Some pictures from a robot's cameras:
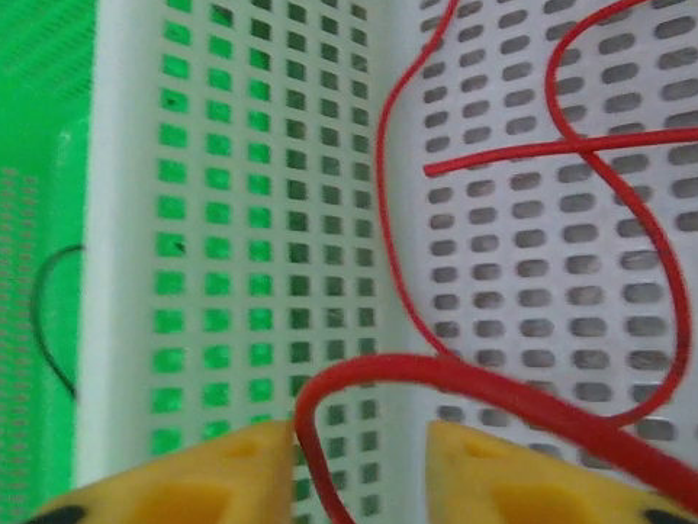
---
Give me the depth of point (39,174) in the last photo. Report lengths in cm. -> 36.8 centimeters
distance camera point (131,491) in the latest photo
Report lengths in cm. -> 7.0 centimeters
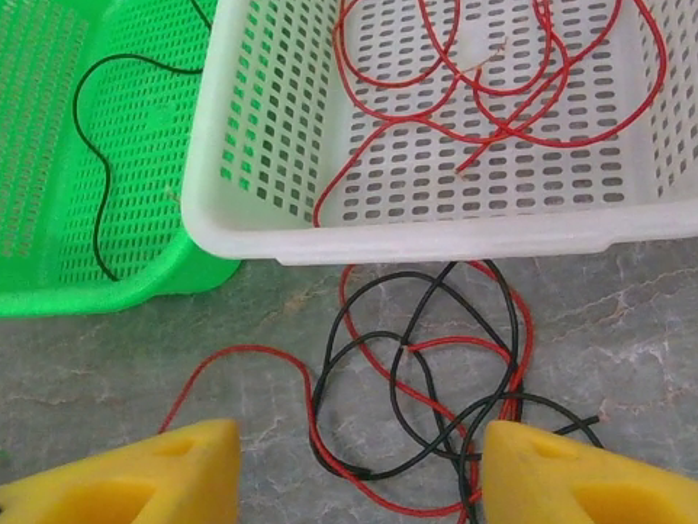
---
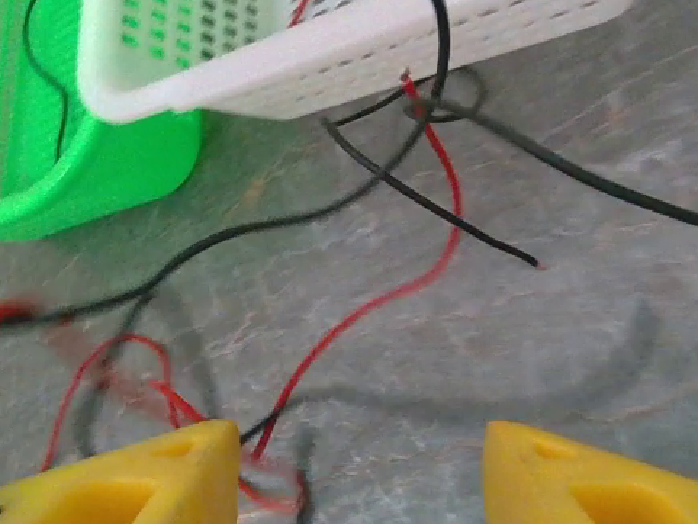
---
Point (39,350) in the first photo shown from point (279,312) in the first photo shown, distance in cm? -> 25.1 centimeters
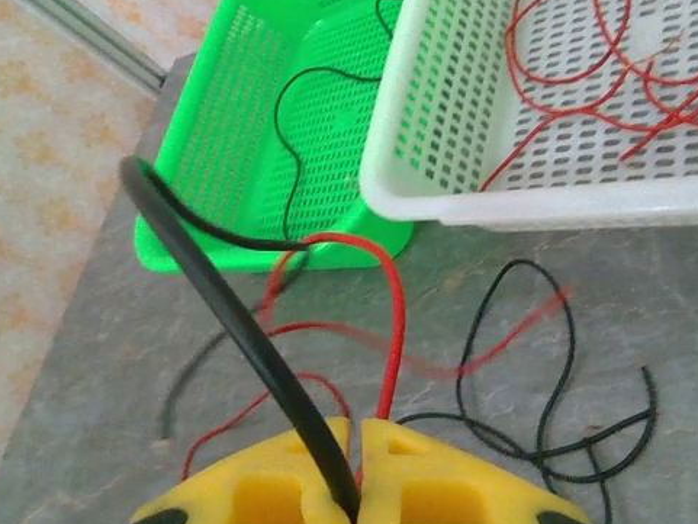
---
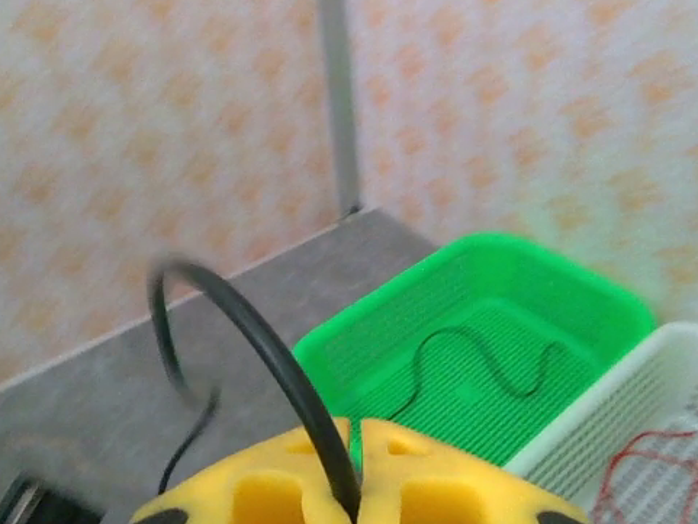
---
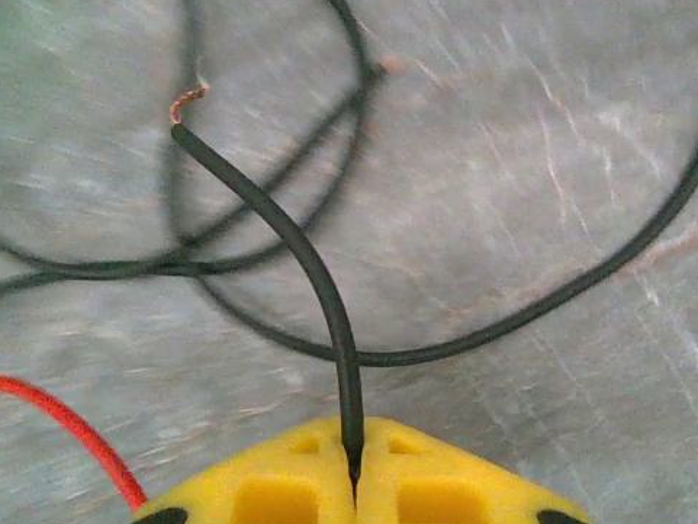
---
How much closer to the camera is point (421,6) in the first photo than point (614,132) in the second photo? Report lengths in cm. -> 8.8 centimeters
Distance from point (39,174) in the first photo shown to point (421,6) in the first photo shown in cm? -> 28.1 centimeters
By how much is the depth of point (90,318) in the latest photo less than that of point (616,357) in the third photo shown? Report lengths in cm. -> 7.6 centimeters
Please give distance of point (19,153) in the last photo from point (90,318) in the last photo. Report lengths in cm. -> 4.8 centimeters
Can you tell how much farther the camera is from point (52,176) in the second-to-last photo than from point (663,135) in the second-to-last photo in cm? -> 19.2 centimeters
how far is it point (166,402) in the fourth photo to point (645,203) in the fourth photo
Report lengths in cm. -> 44.7 centimeters
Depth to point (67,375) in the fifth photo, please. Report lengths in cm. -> 75.8 centimeters
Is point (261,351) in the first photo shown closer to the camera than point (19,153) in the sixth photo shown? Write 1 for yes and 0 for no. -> 0
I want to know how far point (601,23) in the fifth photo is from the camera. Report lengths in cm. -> 54.6 centimeters
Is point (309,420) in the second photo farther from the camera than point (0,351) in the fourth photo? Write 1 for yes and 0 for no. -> 0
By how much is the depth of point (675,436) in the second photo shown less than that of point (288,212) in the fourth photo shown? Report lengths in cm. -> 23.9 centimeters
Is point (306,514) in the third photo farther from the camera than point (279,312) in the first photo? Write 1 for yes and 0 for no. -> 1
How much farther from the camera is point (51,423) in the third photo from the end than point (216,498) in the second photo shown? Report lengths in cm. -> 55.4 centimeters
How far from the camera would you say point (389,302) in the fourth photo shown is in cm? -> 42.4 centimeters
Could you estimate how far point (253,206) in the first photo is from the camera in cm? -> 17.4 centimeters
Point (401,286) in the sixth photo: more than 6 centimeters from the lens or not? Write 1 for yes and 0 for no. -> 1
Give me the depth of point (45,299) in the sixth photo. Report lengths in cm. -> 14.5 centimeters
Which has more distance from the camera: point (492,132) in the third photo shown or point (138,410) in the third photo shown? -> point (138,410) in the third photo shown
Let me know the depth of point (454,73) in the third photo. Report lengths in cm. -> 27.5 centimeters
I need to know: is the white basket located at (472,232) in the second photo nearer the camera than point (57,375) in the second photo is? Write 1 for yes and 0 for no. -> 1
